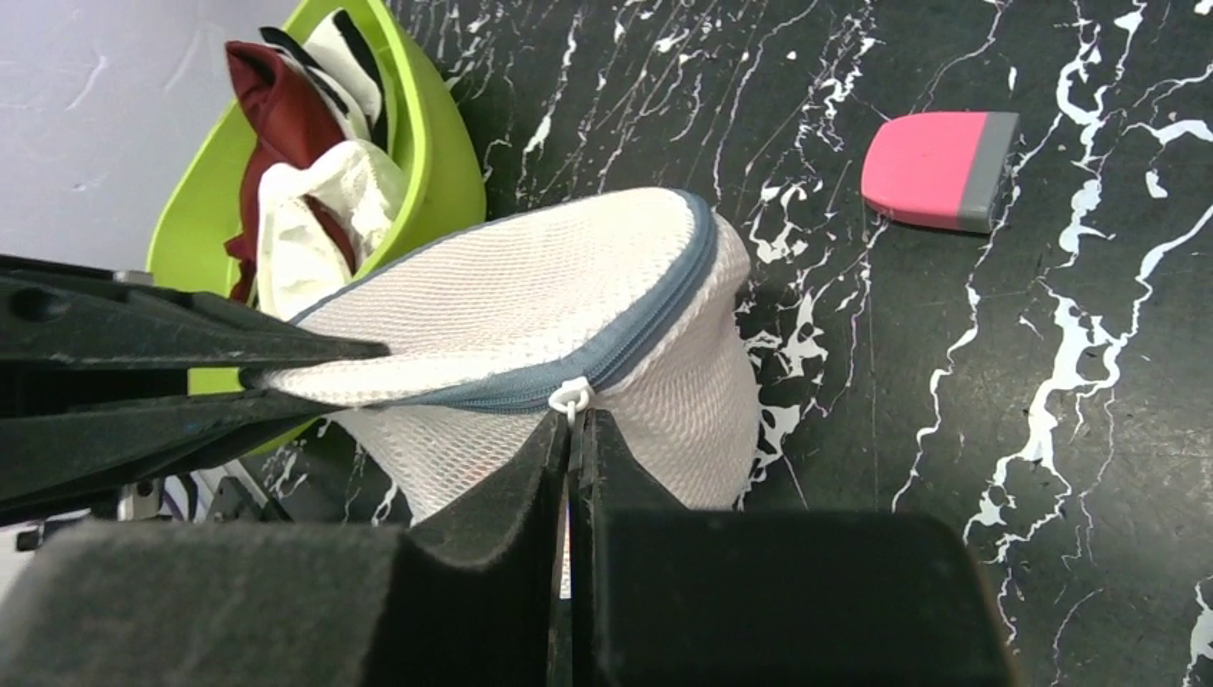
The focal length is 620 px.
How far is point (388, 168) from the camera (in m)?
0.384
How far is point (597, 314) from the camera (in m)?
0.162
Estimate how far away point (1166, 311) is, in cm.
21.2
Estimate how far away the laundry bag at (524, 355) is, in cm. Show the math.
Physical size ≈ 12.8 cm
Endpoints: (318, 365), (741, 345)
Apparent size = √((741 − 318)² + (365 − 345)²) = 423 px
Depth = focal length × physical size / apparent size = 620 × 12.8 / 423 = 18.8 cm
